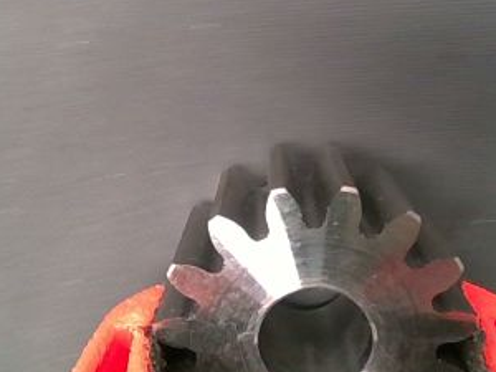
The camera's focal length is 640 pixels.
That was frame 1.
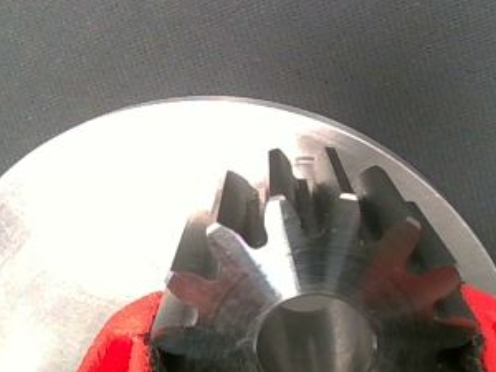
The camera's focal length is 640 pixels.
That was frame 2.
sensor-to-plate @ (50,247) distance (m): 0.139
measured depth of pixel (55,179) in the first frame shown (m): 0.106
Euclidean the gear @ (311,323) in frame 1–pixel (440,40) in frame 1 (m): 0.048
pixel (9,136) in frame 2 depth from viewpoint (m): 0.140
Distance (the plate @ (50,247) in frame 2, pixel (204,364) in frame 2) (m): 0.068
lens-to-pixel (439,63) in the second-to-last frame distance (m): 0.099
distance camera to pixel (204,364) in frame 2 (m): 0.083
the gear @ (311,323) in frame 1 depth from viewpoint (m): 0.092
